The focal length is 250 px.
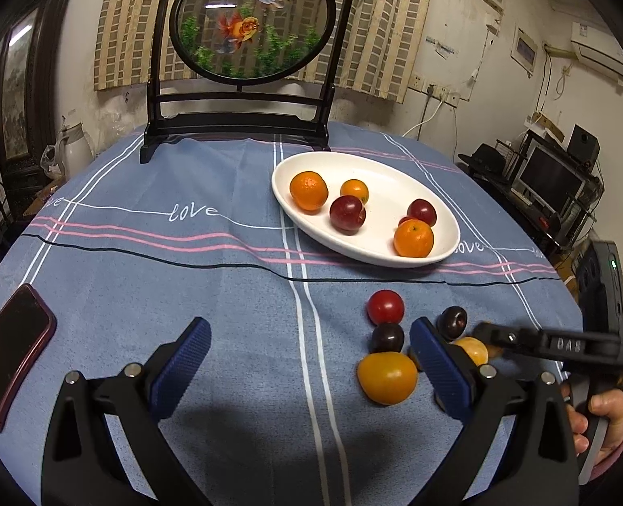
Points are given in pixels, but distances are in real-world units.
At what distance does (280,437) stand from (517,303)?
32.1 centimetres

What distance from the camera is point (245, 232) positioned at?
255mm

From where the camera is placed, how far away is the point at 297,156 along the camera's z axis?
0.344 m

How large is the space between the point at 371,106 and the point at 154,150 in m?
1.004

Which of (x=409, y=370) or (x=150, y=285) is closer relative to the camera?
(x=409, y=370)

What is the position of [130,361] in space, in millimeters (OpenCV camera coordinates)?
(-129, 79, 130)

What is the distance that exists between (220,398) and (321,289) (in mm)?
127

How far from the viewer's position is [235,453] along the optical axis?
106mm

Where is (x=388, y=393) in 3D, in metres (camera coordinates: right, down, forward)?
(0.049, 0.090, 0.135)

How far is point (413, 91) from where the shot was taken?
0.962 metres

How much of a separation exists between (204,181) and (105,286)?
0.199 m

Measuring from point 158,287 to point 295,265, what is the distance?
0.128m

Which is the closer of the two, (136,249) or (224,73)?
(136,249)

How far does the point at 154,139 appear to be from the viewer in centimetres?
36.1

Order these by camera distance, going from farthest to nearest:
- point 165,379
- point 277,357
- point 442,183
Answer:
point 442,183
point 277,357
point 165,379

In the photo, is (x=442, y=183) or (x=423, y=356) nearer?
(x=423, y=356)

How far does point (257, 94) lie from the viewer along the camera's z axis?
384 millimetres

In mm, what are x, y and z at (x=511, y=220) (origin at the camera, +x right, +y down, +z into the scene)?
(457, -72, 429)

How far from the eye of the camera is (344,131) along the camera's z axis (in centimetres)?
57.7

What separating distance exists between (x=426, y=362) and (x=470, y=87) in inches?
59.77

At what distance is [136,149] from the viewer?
355 mm

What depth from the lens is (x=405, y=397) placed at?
0.136 m

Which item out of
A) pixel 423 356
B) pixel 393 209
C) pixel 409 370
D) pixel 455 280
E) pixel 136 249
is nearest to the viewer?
pixel 423 356
